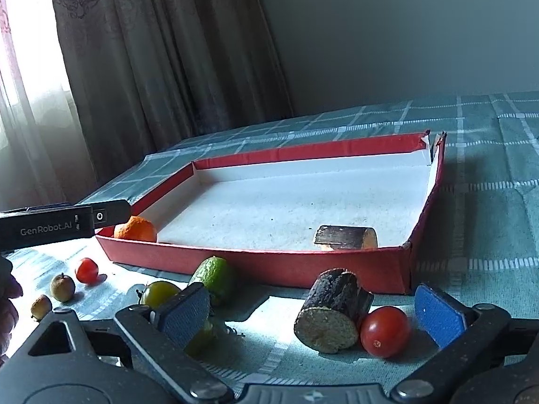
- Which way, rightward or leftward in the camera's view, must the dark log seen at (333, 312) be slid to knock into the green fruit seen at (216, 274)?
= leftward
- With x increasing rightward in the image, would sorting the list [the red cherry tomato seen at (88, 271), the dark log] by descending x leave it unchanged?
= no
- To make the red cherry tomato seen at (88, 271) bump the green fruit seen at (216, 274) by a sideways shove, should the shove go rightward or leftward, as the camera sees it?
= rightward
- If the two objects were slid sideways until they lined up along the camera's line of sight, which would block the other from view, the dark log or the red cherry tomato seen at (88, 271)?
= the dark log
